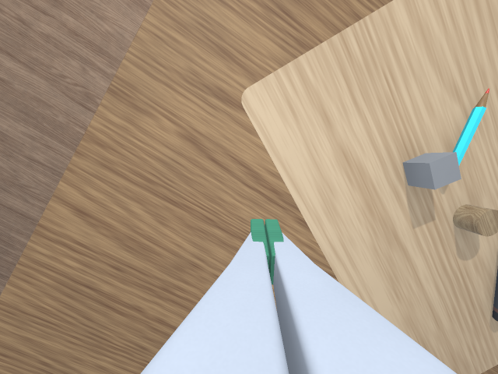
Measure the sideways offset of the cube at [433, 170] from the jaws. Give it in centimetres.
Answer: From here, 17.1 centimeters to the right.
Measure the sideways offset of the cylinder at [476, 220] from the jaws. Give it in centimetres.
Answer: From here, 24.0 centimeters to the right.
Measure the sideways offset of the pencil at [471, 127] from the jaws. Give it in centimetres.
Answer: From here, 23.0 centimeters to the right.
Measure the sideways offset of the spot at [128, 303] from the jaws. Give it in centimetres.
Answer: From here, 14.9 centimeters to the left.
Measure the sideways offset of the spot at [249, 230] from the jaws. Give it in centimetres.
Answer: From here, 0.9 centimeters to the left.
